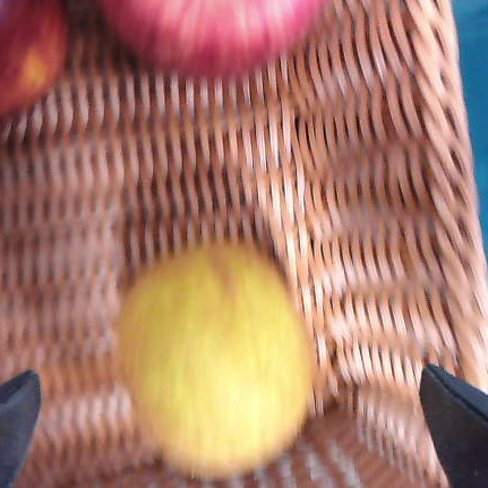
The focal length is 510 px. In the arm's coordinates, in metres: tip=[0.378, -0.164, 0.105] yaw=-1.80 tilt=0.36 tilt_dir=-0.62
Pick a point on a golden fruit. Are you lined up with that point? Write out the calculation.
Golden fruit: pixel (215, 361)
Going straight down, the gripper lands at: (224, 360)
Gap right in the image ≈ -0.003 m
Gap up in the image ≈ 0.000 m
Image right, in the arm's axes = (cos(yaw), sin(yaw)) = (cos(-1.80), sin(-1.80)) = (-0.227, -0.974)
Image up, in the arm's axes = (-sin(yaw), cos(yaw)) = (0.974, -0.227)
Move = gap right × image right + gap up × image up = -0.003 × (-0.227, -0.974) + 0.000 × (0.974, -0.227) = (0.001, 0.003) m
New position = tip + move = (0.378, -0.164) + (0.001, 0.003) = (0.379, -0.161) m
Length of the move = √(0.001² + 0.003²) = 0.003 m
Lined up (within 0.02 m)? 0.003 < 0.02, so yes
